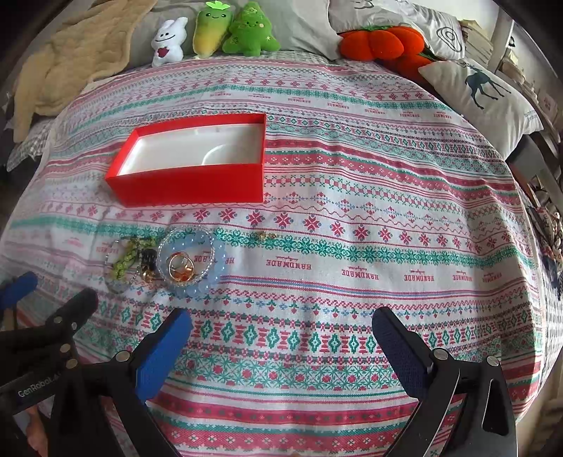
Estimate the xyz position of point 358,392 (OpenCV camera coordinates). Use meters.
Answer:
(0.064, 0.123, 0.146)

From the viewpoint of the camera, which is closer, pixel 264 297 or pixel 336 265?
pixel 264 297

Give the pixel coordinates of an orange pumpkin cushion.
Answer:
(381,40)

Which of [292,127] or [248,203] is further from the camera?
[292,127]

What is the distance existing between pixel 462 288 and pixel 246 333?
0.792 ft

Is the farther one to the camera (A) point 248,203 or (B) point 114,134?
(B) point 114,134

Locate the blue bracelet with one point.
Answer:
(191, 262)

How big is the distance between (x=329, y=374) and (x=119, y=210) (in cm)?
29.1

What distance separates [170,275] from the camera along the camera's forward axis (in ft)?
0.612

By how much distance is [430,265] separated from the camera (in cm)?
20.4

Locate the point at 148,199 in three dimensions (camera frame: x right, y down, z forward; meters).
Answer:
(-0.153, -0.055, 0.209)

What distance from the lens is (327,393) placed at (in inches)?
5.79

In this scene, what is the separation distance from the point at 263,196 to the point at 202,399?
206mm

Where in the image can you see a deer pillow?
(482, 94)

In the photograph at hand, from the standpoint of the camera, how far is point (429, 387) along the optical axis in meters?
0.048

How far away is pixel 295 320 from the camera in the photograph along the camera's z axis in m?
0.175

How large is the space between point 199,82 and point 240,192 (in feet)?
1.071

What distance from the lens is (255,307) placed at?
17.6 cm

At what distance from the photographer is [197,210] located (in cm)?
21.6

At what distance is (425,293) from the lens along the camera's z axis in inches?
7.50
